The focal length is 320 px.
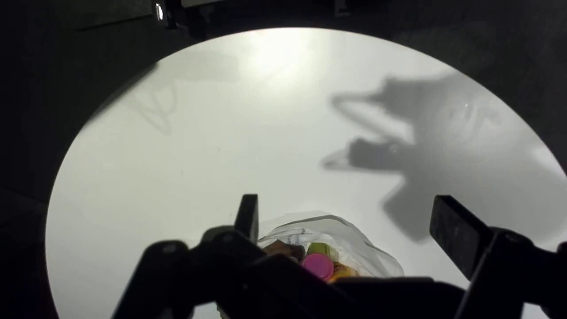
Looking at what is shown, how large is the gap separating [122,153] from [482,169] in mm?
594

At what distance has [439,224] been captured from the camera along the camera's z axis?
0.152 metres

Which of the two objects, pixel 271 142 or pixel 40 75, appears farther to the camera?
pixel 40 75

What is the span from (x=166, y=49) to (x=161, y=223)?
30.7 cm

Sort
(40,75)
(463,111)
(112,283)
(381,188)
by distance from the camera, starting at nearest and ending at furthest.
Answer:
1. (463,111)
2. (381,188)
3. (112,283)
4. (40,75)

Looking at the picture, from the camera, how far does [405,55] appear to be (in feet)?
1.512

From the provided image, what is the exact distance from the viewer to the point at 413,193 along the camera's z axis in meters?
0.519

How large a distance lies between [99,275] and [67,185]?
196 millimetres

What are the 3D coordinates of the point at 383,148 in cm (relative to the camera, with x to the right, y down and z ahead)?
(15.3, -2.1, 50.5)

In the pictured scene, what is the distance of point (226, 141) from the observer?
54.0 cm

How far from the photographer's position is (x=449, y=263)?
54.3 centimetres

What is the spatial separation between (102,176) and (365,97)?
480 mm

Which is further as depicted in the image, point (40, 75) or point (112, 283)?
point (40, 75)

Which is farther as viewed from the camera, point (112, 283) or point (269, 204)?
point (112, 283)

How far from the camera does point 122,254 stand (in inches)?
24.99

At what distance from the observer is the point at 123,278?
0.651 m

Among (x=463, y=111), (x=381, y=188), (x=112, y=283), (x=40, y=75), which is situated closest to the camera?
(x=463, y=111)

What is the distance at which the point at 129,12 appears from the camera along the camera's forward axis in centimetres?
45.8

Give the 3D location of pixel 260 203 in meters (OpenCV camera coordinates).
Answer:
(-0.042, 0.072, 0.561)

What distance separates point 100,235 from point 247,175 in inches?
12.87

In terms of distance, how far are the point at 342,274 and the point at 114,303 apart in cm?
48.4

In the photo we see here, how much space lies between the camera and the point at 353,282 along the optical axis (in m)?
0.097

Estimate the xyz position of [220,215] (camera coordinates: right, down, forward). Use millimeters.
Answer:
(-115, 96, 579)
